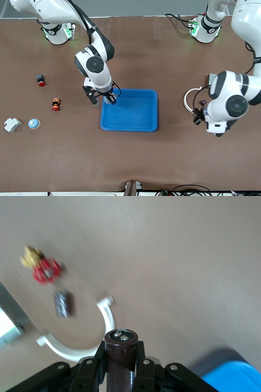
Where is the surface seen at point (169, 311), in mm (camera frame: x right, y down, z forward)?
(74, 30, 309)

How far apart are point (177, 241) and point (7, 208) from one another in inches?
13.04

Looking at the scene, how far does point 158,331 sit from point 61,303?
203 millimetres

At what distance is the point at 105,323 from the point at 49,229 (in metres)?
0.21

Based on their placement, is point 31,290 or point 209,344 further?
point 31,290

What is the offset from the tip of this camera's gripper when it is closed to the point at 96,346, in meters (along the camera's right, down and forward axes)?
(-0.070, 0.050, 0.189)

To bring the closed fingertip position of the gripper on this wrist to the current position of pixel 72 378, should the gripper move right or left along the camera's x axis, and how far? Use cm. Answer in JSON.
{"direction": "left", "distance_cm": 3.0}

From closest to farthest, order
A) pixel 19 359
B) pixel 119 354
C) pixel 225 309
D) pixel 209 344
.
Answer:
pixel 119 354
pixel 225 309
pixel 209 344
pixel 19 359

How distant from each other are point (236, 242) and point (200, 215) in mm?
75

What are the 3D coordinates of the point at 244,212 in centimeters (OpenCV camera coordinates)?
(17.9, -13.3, 25.0)

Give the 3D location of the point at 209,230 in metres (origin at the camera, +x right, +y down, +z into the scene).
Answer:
(0.130, -0.110, 0.264)

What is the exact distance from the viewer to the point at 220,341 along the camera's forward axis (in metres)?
0.31

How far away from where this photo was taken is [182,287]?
0.965 feet

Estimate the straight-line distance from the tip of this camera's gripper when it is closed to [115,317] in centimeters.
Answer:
16.8

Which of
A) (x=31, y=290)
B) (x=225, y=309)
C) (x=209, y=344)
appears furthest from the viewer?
(x=31, y=290)

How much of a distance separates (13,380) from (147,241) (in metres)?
0.49

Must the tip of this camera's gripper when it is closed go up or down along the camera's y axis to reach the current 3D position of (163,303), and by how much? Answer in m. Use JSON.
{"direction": "up", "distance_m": 0.048}

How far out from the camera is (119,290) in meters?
0.31

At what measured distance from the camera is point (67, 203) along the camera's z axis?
287mm

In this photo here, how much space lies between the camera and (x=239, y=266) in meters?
0.27

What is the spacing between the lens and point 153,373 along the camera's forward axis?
0.336 feet

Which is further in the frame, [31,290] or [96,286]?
[31,290]

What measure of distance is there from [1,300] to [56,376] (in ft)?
1.08

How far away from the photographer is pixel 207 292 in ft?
0.95

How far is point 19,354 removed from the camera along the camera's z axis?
0.40 meters

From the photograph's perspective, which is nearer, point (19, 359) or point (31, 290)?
point (31, 290)

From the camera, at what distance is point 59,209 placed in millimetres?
291
